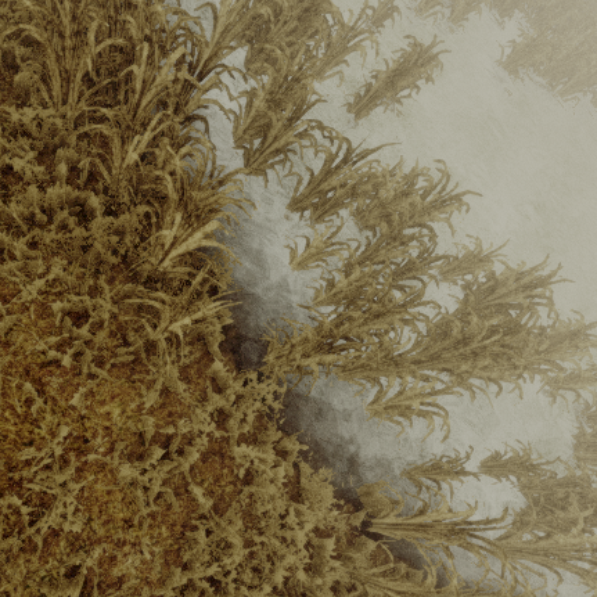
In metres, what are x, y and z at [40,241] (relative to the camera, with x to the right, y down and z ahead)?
(-2.49, -0.55, 4.15)

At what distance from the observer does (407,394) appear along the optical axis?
5.43 metres

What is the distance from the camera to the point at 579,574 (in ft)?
17.8

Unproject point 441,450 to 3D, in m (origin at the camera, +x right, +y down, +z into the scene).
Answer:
(2.06, 2.21, 6.63)

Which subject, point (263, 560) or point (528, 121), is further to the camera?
point (528, 121)

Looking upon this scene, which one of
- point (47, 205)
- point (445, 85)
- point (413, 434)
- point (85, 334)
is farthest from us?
point (445, 85)

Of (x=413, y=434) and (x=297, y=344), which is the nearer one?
(x=297, y=344)

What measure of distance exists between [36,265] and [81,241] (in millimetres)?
475

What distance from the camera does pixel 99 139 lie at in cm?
510

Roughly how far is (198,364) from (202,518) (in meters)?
1.56

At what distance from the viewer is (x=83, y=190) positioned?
4.74 meters

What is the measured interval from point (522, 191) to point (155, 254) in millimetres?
9210

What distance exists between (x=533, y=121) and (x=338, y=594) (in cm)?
1194

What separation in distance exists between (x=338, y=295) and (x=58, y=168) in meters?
3.43

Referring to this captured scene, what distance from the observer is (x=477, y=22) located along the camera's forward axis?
11.8 m

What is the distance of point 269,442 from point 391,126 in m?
6.58

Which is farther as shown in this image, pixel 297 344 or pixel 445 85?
pixel 445 85

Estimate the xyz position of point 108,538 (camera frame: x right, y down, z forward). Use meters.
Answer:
(-1.77, 2.22, 4.11)

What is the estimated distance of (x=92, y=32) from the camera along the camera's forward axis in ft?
12.5

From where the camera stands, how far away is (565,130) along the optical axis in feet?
41.2

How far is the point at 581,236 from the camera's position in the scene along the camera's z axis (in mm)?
11277

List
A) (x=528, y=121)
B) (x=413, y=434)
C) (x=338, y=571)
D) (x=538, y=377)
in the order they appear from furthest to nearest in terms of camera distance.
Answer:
(x=528, y=121)
(x=538, y=377)
(x=413, y=434)
(x=338, y=571)

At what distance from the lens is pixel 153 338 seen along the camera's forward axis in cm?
470
